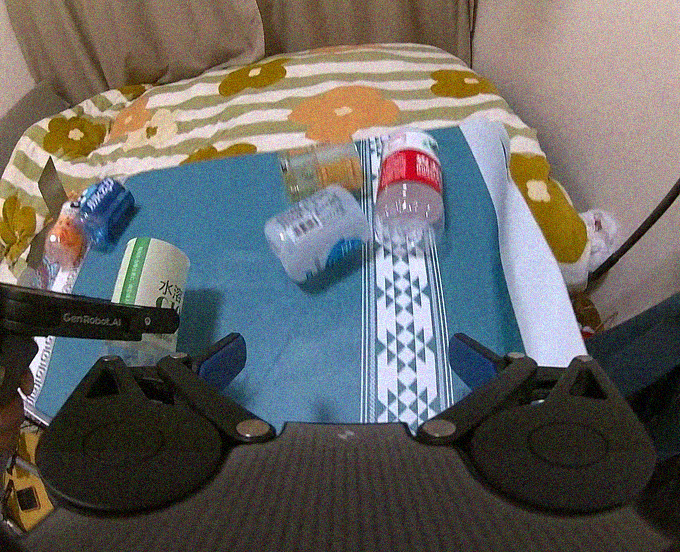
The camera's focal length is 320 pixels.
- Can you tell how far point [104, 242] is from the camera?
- About 32.9cm.
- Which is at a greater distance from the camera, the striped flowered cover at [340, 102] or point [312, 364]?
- The striped flowered cover at [340, 102].
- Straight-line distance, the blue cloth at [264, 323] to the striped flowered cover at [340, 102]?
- About 71.9cm.
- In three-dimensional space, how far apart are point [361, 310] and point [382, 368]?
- About 5.3cm.
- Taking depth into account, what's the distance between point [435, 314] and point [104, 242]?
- About 40.3cm.
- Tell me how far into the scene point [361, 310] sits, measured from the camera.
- About 26.3cm.
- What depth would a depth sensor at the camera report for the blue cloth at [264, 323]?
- About 26.6cm.
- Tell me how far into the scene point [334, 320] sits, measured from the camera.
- About 26.0cm.
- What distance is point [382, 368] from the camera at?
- About 23.3cm.
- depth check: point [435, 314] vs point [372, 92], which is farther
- Point [372, 92].
